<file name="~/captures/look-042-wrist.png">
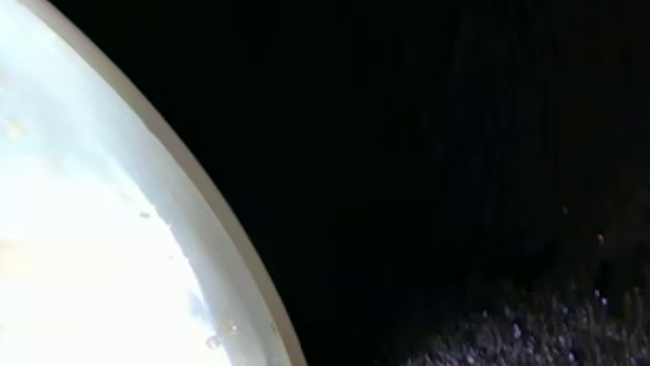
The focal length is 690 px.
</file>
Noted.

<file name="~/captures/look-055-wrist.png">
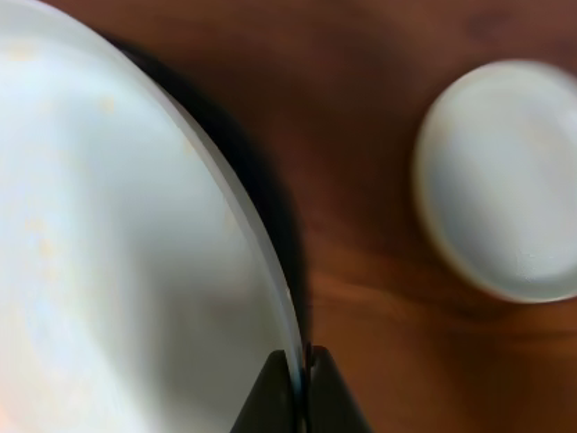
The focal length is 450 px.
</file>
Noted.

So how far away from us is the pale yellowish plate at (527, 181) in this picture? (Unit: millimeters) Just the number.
362
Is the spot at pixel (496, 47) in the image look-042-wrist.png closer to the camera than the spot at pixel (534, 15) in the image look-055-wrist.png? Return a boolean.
true
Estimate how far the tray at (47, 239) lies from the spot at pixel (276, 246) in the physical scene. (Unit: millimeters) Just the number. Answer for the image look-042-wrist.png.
34
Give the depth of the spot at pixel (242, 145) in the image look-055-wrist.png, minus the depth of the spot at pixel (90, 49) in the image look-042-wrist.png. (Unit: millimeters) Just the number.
230
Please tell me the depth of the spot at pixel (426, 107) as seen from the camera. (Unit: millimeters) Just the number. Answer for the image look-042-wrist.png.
90
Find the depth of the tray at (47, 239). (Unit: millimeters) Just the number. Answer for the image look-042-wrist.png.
98
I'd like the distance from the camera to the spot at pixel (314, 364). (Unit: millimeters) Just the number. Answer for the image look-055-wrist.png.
84
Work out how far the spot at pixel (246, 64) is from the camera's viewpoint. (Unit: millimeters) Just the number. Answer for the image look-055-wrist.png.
330
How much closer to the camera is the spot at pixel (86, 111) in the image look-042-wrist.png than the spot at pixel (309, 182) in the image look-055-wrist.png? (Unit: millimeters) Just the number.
234
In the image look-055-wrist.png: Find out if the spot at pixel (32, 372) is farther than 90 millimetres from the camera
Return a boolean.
true
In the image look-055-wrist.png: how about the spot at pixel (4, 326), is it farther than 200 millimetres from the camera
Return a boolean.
false
